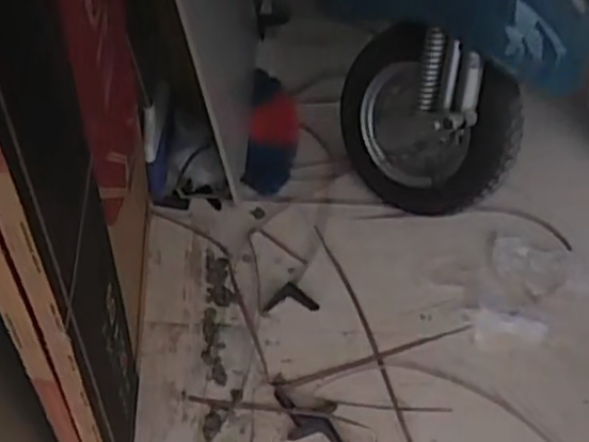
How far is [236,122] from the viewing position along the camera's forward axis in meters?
1.71

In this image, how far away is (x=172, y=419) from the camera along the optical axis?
1.30 meters

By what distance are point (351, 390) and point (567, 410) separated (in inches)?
14.42

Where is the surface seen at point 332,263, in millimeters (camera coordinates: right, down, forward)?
(70, 86, 1591)

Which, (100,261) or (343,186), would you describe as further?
(343,186)

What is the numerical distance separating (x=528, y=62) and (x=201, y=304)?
69.3 cm

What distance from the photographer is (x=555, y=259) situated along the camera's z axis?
1.65 m

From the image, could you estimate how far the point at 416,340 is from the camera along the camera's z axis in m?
1.48

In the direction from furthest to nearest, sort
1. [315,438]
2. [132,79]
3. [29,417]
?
[132,79], [315,438], [29,417]

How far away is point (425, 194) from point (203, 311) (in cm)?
49.3

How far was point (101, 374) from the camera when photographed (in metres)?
1.08

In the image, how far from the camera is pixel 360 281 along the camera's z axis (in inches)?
61.66

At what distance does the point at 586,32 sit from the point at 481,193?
33.6 centimetres

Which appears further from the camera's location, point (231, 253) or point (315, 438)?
point (231, 253)

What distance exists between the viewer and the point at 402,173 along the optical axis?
165.2 centimetres

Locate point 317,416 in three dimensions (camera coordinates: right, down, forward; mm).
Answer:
(36, 334, 1338)

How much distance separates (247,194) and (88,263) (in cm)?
73.9

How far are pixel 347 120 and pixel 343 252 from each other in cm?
27.8

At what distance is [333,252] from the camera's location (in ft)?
5.32

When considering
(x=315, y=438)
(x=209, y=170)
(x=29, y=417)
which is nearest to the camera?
(x=29, y=417)

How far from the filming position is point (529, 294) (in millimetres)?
1568

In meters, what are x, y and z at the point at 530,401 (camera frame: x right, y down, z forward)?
(0.397, 0.314, 1.426)

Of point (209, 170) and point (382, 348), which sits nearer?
point (382, 348)
